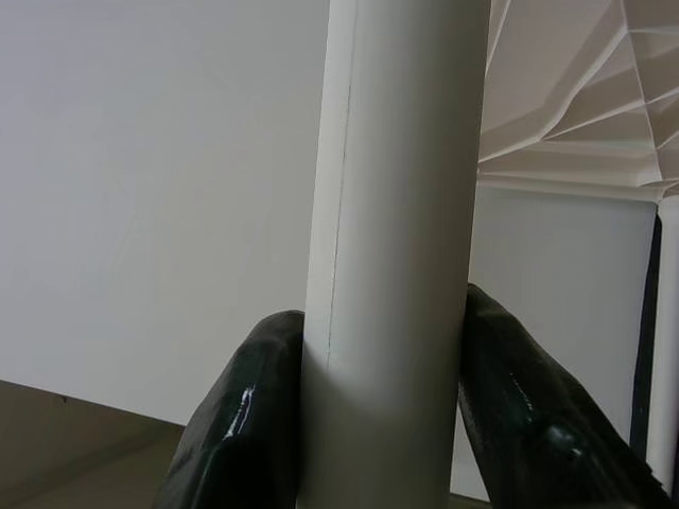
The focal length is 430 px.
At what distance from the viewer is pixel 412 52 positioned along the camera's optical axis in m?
0.073

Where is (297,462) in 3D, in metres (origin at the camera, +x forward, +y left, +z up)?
(0.075, 0.008, -0.037)

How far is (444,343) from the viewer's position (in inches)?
2.97

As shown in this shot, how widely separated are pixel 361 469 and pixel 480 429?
21 mm

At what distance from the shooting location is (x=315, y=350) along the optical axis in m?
0.076

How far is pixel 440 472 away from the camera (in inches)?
3.07

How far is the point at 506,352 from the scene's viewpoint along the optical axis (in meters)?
0.072

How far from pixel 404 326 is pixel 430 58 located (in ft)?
0.149

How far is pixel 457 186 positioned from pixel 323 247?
0.085 feet

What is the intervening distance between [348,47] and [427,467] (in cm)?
7.5

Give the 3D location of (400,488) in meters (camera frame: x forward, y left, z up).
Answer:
(0.074, -0.010, -0.041)

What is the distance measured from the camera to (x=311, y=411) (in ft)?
0.248

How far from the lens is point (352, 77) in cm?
7.6

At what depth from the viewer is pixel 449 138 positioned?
74mm

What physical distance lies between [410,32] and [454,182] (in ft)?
0.087

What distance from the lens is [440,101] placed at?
0.074m

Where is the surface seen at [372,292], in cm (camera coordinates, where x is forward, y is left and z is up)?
(7.3, -0.5, -0.7)

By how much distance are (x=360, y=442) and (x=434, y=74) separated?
6.4 centimetres
